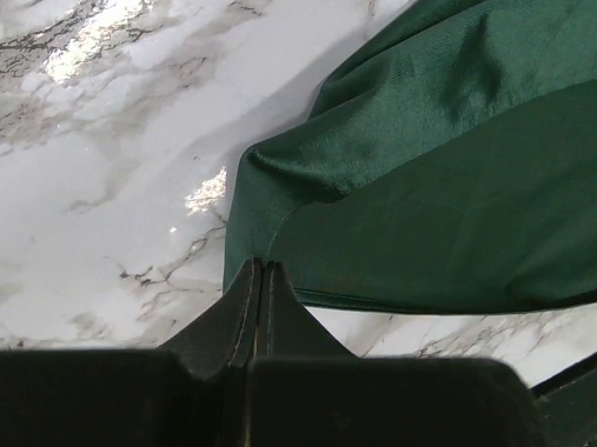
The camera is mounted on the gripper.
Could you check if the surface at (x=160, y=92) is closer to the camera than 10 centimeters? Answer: No
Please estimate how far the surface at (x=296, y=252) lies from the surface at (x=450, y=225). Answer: I get 7.2 centimeters.
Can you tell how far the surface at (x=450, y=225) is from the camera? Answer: Roughly 21.1 centimeters from the viewpoint.
